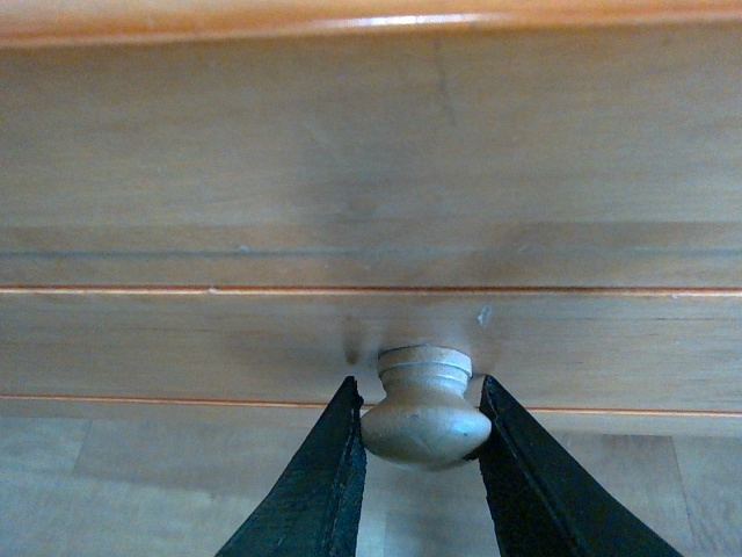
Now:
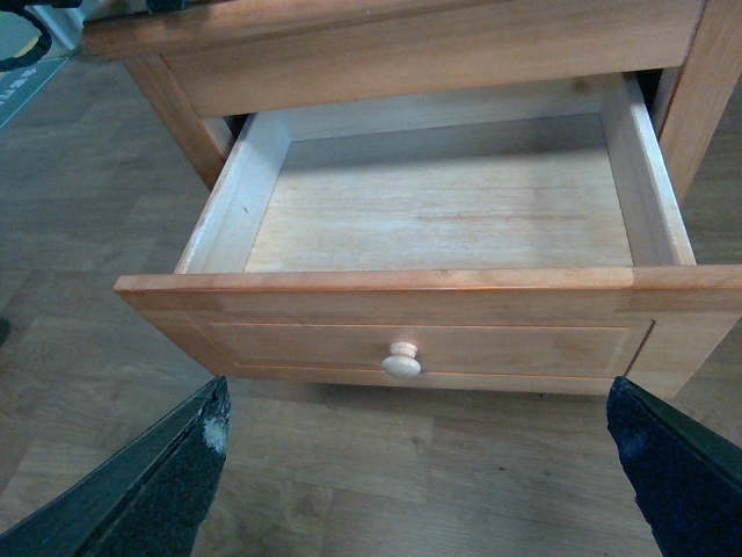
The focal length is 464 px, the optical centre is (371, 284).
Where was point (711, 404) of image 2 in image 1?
out of view
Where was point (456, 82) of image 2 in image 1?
out of view
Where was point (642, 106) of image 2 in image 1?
out of view
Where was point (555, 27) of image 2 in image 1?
out of view
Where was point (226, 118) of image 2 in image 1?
out of view
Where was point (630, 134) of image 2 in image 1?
out of view
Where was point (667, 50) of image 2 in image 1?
out of view
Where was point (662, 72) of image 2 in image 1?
out of view
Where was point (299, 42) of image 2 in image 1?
out of view
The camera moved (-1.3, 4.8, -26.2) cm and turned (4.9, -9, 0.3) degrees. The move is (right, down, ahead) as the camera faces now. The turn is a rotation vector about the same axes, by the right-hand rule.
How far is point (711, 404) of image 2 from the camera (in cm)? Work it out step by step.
In image 1: out of view, so can't triangulate
Depth by eye ≈ 54.4 cm
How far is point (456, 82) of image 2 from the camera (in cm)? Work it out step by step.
In image 1: out of view, so can't triangulate
Depth by eye ≈ 33.7 cm
